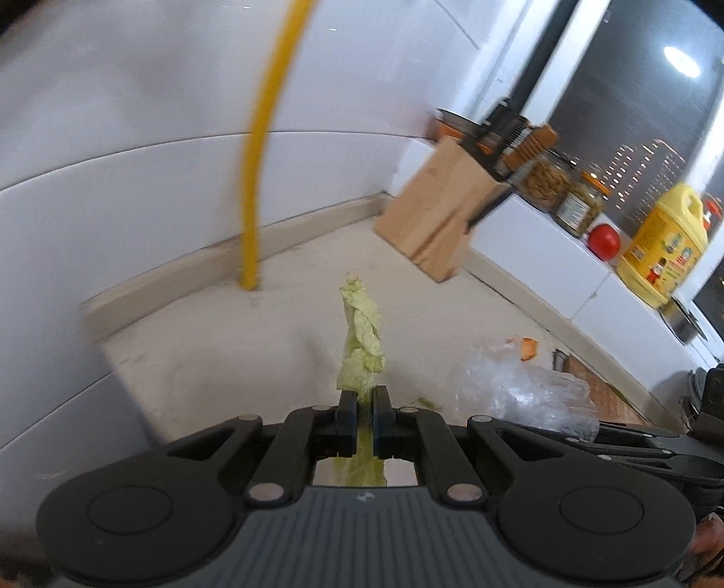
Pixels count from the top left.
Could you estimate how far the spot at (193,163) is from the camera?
I'd say 25.1cm.
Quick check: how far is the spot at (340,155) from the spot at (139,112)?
The distance is about 30.4cm.
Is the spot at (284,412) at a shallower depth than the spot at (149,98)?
No
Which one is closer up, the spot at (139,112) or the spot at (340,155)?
It looks like the spot at (139,112) is nearer.
